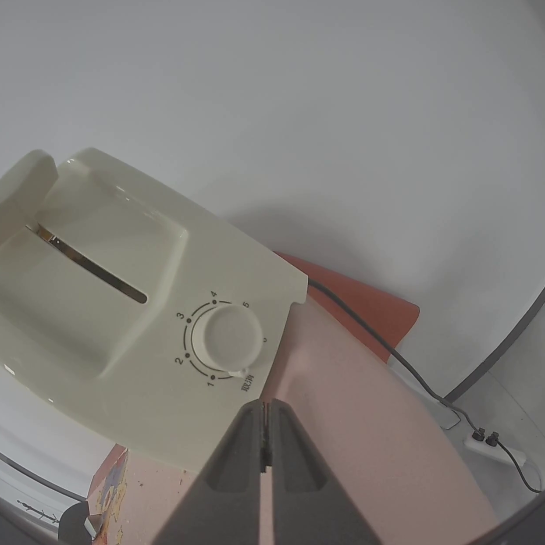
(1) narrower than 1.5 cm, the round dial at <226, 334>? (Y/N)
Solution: N
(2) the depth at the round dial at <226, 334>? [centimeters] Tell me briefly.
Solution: 8.8 cm.
